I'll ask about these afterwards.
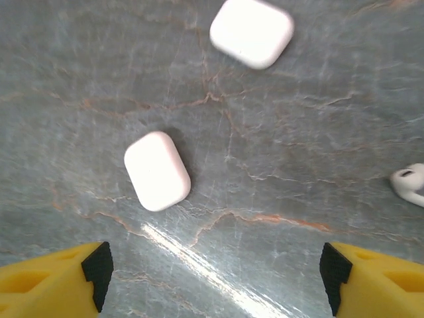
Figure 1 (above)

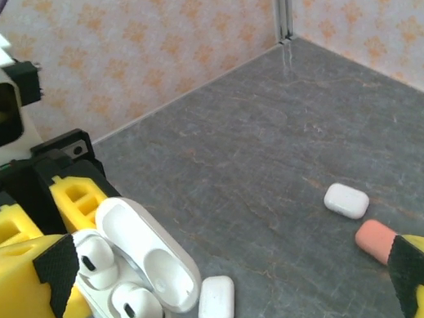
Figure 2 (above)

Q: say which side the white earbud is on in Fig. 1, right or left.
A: Right
